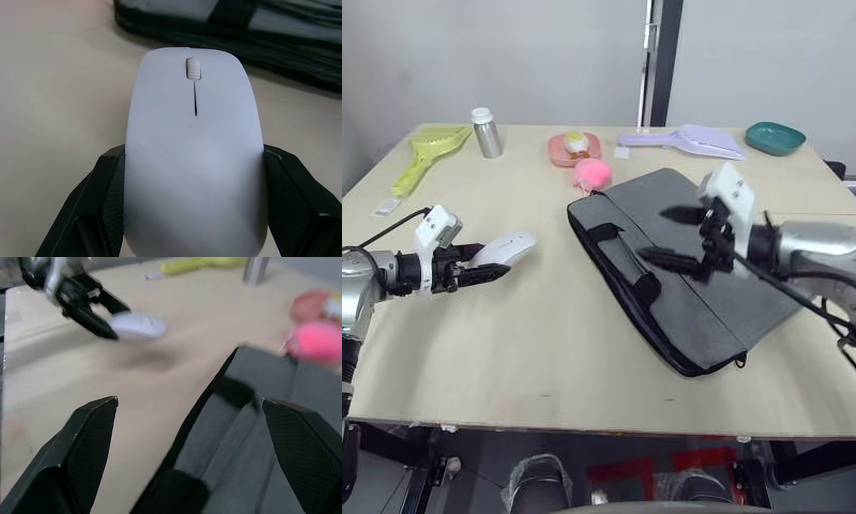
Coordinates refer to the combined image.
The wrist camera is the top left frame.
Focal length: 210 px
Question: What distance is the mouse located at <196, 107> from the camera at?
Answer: 8.5 centimeters

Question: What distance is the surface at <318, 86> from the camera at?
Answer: 21.3 centimeters

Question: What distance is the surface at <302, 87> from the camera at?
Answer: 21.4 centimeters

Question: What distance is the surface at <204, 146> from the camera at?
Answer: 7.6 centimeters

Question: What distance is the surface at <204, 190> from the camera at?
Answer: 7.0 centimeters

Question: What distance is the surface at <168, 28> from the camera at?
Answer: 21.5 centimeters

